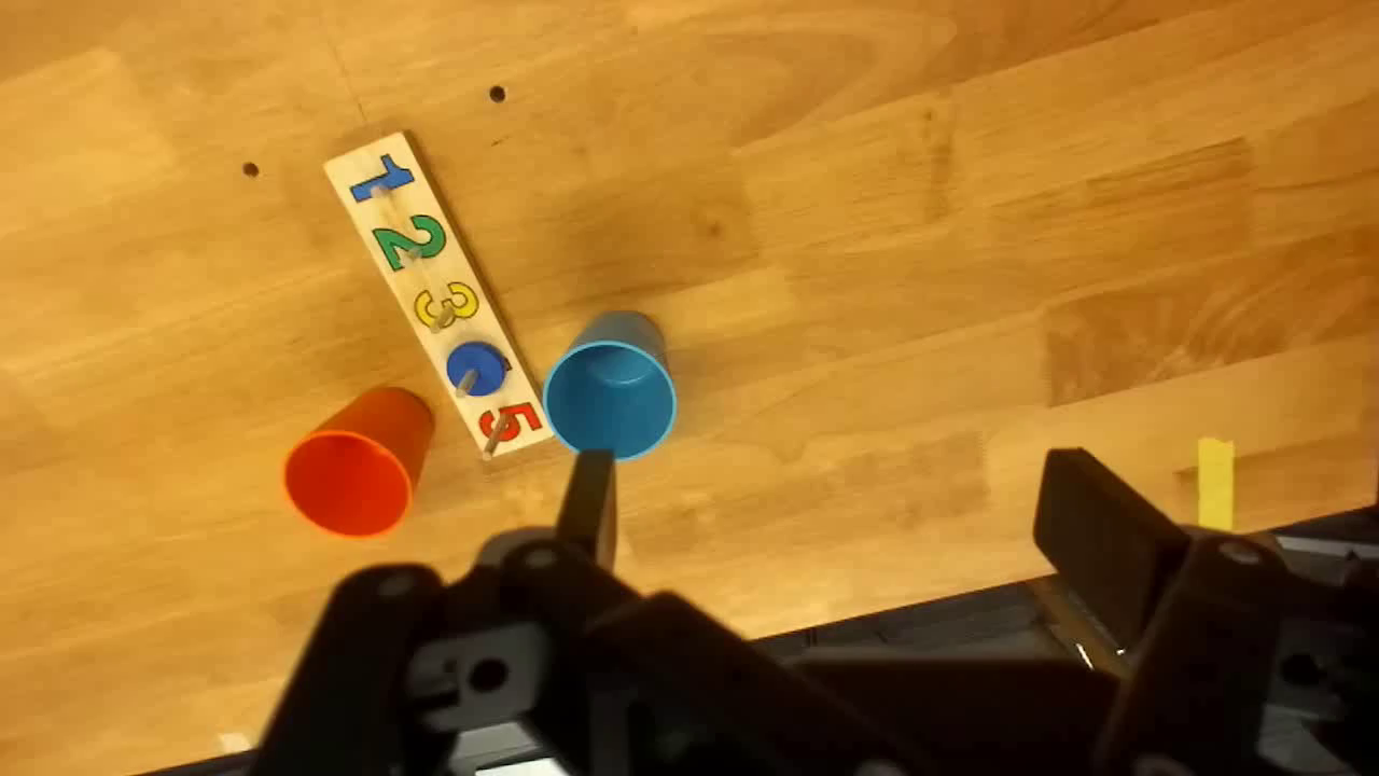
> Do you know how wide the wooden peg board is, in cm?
around 5.5 cm
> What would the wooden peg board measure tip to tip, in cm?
around 21.5 cm
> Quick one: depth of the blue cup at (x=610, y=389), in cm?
around 53.6 cm
